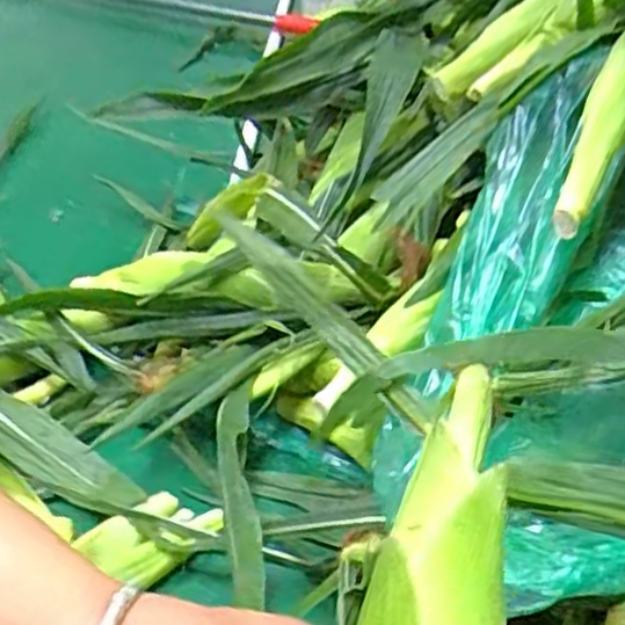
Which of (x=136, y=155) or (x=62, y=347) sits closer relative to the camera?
(x=62, y=347)

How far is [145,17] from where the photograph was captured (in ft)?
4.758

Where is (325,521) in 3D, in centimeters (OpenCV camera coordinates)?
(0.8, 13.0, 51.1)

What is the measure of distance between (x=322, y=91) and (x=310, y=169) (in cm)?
8.1

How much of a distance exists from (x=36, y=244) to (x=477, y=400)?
0.824m

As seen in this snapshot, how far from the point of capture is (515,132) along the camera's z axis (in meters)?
0.521

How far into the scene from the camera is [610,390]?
18.80 inches

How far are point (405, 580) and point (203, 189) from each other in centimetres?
76.6

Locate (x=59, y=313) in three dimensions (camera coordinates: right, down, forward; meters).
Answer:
(-0.223, 0.001, 0.734)

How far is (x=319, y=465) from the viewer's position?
653 millimetres

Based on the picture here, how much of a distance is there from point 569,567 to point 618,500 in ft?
0.289

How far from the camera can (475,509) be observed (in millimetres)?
281

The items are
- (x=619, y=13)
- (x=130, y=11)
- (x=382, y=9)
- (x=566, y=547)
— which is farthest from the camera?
(x=130, y=11)

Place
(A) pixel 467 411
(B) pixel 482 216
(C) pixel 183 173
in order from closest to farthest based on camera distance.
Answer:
1. (A) pixel 467 411
2. (B) pixel 482 216
3. (C) pixel 183 173

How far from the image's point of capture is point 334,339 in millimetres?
347

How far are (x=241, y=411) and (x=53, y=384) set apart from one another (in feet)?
0.657

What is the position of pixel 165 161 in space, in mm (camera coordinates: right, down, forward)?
(-171, -174, 970)

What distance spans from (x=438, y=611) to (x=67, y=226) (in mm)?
841

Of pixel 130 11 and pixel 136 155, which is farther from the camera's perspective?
pixel 130 11

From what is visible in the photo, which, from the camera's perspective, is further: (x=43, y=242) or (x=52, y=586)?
(x=43, y=242)

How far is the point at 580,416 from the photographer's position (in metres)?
0.497

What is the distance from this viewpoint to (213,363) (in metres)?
0.669

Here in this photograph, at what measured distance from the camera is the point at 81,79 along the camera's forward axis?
1.492 meters
